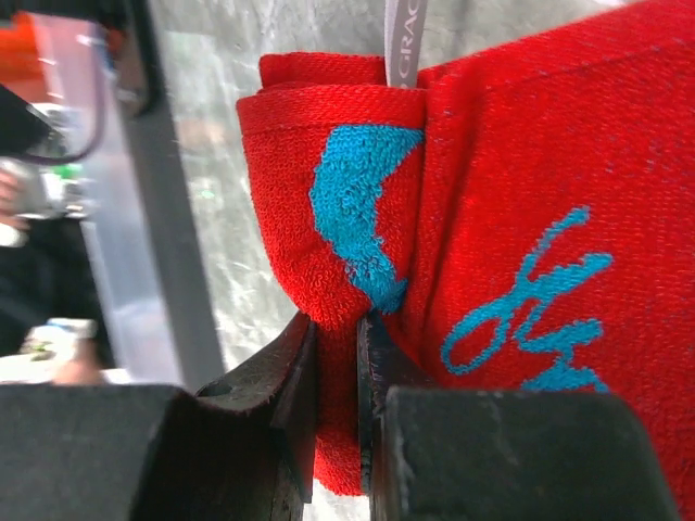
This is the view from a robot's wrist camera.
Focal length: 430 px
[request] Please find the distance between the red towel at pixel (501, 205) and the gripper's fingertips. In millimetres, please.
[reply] 67 mm
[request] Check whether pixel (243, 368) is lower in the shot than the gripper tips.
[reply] yes
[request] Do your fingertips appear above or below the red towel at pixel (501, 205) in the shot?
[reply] below
